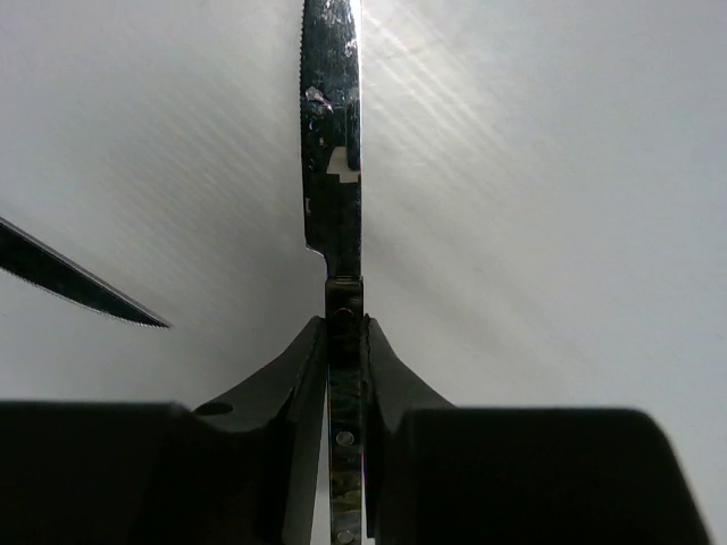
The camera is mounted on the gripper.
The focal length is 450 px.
Q1. How far is the spot at pixel 670,203 located from the dark steel knife @ 332,136? No need to be exact.
A1. Straight line: 15 cm.

Q2. How much further from the lens than the spot at pixel 292,352 is the spot at pixel 691,351? No need to be exact.
A2. Approximately 10 cm.

Q3. Estimate how far from the lens the spot at pixel 119,43 is. No need to be exact.
A3. Roughly 15 cm.

Q4. How far is the dark steel knife @ 332,136 from where the picture was taken? No need to be exact.
A4. Close to 13 cm.

Q5. What distance is the spot at pixel 285,72 from the camera at? No need to be exact.
A5. It's 16 cm away.

Q6. The spot at pixel 670,203 — depth? No need to be exact.
A6. The camera is 18 cm from the spot at pixel 670,203.

Q7. How far is the spot at pixel 143,57 from where the picture was taken? No need to be exact.
A7. 15 cm.

